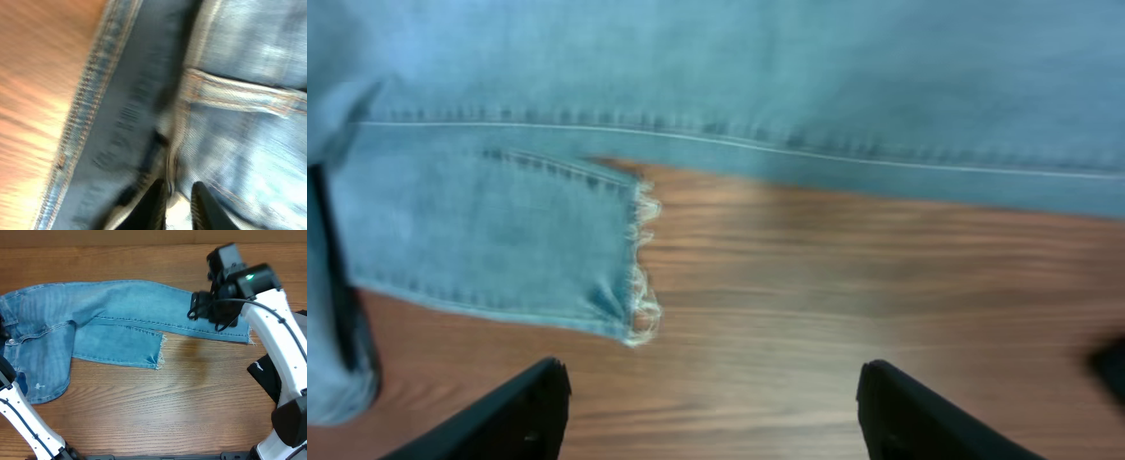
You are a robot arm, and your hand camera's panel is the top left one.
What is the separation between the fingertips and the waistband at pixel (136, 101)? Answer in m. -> 0.046 m
